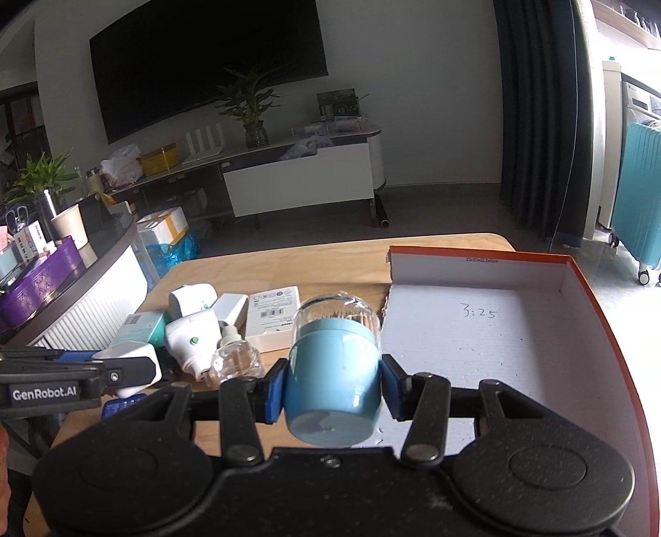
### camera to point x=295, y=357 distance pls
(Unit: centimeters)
It's roughly 12.7 cm from the lens.

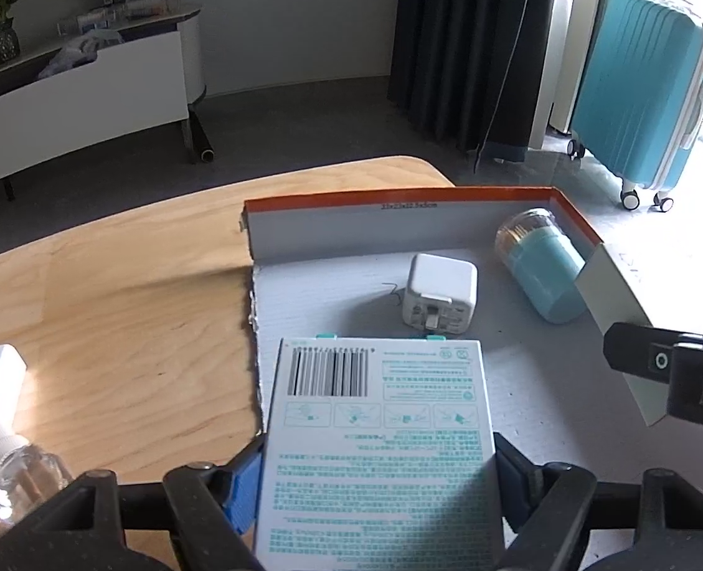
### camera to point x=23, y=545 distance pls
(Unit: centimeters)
It's roughly 5.6 cm from the lens.

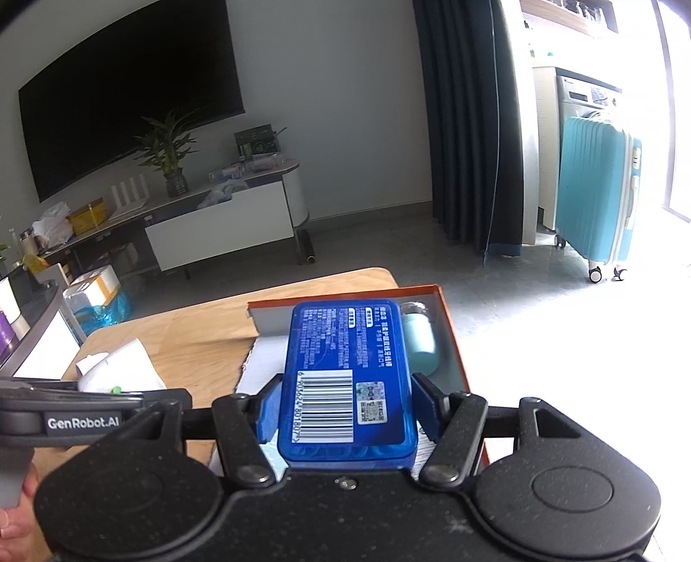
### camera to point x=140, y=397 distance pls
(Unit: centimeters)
It's roughly 13.8 cm from the lens.

